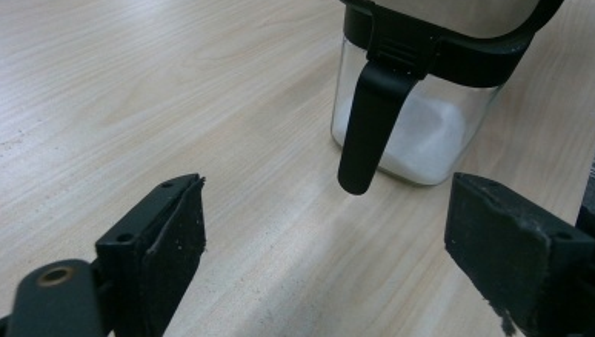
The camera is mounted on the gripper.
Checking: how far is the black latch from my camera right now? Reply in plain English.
The black latch sits about 12.9 centimetres away.
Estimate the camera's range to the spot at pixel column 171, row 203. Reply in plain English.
Approximately 7.9 centimetres.
